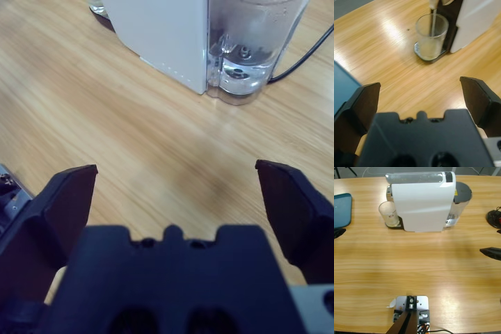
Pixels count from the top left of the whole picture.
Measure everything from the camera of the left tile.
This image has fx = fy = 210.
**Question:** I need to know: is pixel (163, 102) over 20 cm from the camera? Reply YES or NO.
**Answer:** YES

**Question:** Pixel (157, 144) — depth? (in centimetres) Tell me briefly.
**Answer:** It's 29.8 cm away.

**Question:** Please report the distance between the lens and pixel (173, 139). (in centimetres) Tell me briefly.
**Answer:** 29.6 cm, roughly.

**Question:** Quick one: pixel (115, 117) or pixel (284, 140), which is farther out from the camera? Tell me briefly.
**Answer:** Pixel (115, 117) is more distant.

